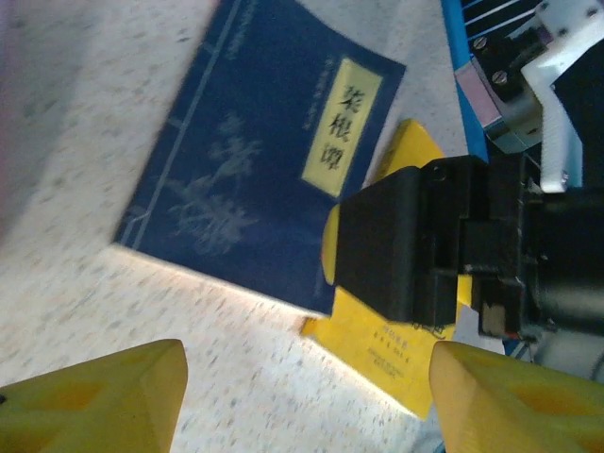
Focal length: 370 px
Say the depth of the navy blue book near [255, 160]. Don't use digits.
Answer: Twenty-one centimetres.
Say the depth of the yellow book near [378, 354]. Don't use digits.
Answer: Twenty-seven centimetres.
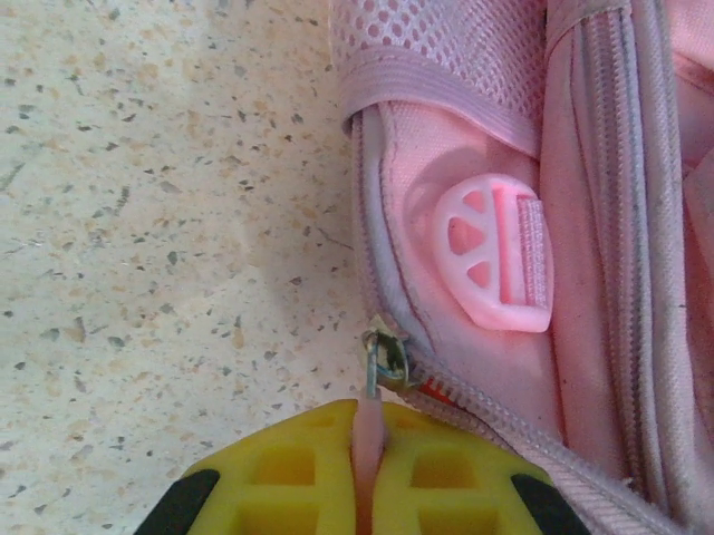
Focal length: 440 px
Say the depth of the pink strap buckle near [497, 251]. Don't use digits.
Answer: Ten centimetres.
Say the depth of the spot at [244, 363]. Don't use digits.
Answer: Thirteen centimetres.
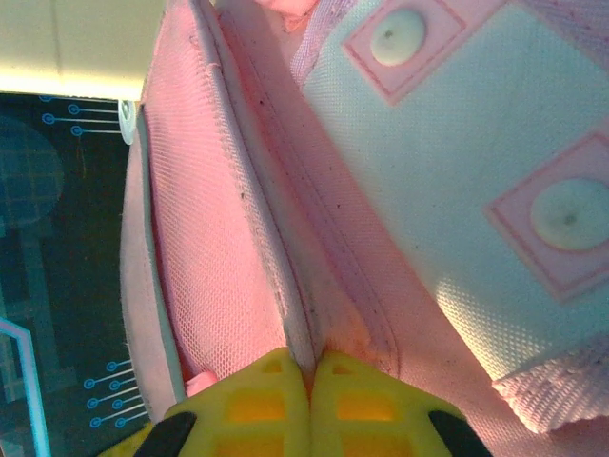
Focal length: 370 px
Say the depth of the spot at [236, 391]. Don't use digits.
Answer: Seven centimetres.
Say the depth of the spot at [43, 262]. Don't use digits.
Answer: Sixty-two centimetres.
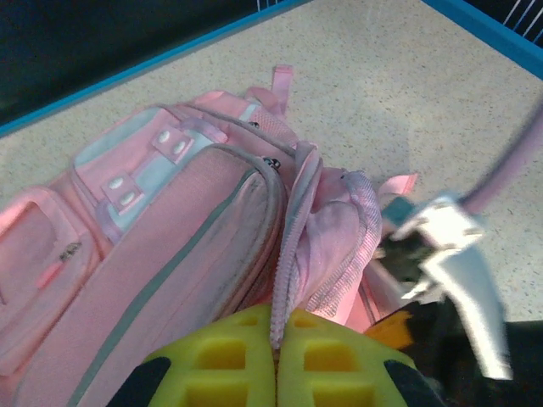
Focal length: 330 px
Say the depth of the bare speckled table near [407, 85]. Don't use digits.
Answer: Forty-six centimetres.
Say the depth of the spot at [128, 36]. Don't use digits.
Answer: Forty-eight centimetres.
